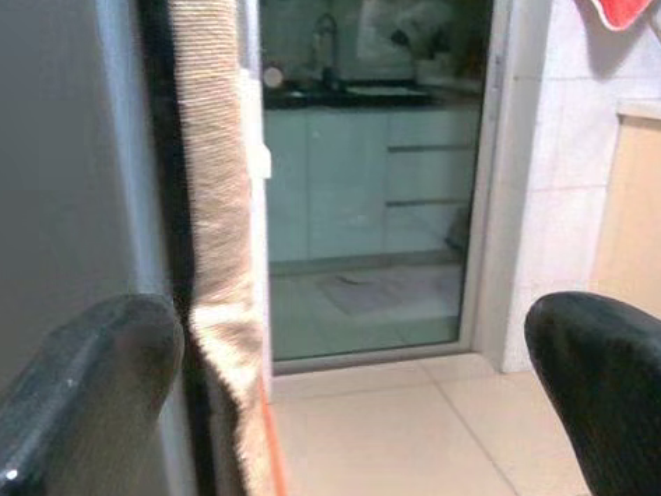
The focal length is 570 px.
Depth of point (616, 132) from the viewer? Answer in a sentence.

From where the picture was taken, point (616, 132) is about 1364 millimeters away.

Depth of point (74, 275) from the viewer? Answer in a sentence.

From where the picture was taken, point (74, 275) is about 211 millimeters away.

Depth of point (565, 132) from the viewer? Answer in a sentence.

From where the picture was taken, point (565, 132) is about 1336 millimeters away.

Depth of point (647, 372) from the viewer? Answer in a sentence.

From where the picture was taken, point (647, 372) is about 70 millimeters away.

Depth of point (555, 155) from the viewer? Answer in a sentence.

From where the picture was taken, point (555, 155) is about 1349 millimeters away.

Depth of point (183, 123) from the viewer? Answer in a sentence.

From where the picture was taken, point (183, 123) is about 205 millimeters away.

